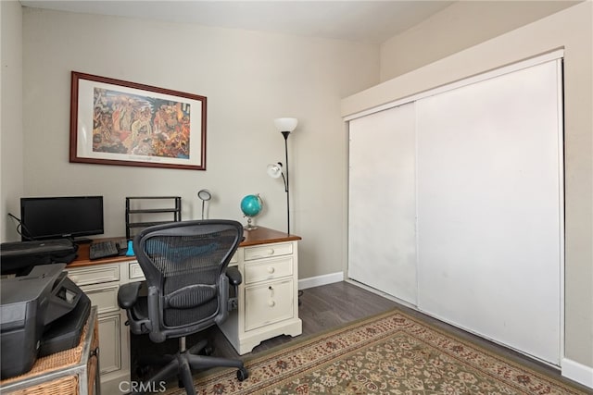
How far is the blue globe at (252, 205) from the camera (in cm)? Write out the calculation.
Opposite edges: (251, 194), (251, 217)
True size ~ 22.2 cm
Apparent size = 217 - 194 = 23 px
Focal length ~ 280 px
Distance from the camera = focal length * true size / apparent size = 280 * 22.2 / 23 = 270.3 cm
